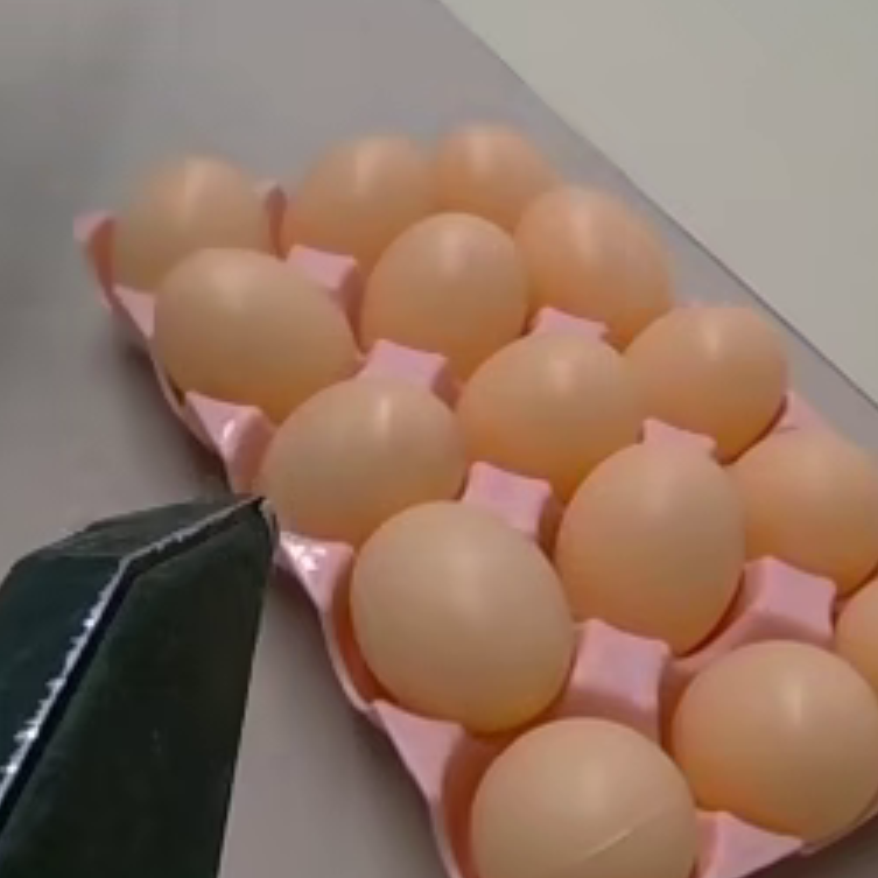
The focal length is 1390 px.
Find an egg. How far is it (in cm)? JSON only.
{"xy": [582, 816], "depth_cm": 23.2}
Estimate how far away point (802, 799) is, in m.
0.251
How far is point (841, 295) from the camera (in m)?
0.451
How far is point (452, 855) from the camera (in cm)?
24.3
